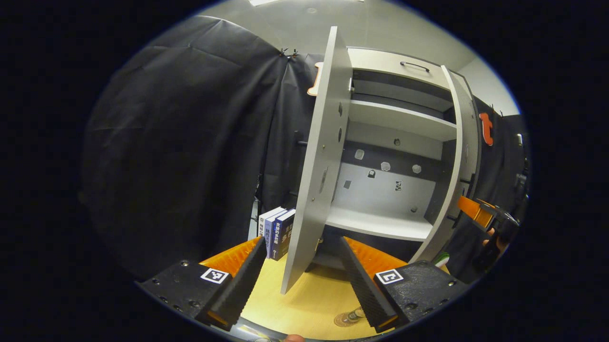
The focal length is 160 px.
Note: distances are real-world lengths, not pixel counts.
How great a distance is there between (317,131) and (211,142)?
47.3 cm

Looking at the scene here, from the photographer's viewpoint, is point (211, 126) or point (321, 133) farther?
point (211, 126)

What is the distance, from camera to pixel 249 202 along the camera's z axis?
2.523 ft

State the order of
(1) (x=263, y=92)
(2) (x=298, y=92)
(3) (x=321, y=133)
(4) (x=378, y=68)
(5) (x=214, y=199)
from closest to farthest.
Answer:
(3) (x=321, y=133), (4) (x=378, y=68), (5) (x=214, y=199), (1) (x=263, y=92), (2) (x=298, y=92)

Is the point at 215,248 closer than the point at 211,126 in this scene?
No

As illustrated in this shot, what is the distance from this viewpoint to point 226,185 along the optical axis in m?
0.643

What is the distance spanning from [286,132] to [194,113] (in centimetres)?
50.7

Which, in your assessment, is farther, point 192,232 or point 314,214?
point 192,232

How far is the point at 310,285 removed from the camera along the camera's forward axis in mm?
442

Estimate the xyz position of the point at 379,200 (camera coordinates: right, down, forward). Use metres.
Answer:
(0.359, 0.144, 0.647)

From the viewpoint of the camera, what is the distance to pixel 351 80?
365mm

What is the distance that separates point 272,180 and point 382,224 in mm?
601

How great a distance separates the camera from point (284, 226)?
1.951ft

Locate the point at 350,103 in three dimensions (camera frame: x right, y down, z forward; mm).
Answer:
(150, -256, 428)

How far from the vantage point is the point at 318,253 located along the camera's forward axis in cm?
51.5

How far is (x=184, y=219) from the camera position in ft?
1.441

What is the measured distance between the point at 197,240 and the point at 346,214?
2.206 feet

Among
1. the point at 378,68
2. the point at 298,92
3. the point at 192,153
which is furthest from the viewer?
the point at 298,92

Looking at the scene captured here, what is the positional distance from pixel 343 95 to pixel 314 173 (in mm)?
224

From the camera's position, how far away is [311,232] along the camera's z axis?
0.306m

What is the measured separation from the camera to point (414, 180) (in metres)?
0.571

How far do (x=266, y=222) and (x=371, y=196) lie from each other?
491 mm

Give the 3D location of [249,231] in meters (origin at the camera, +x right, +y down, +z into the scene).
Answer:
(-0.371, 0.446, 0.920)
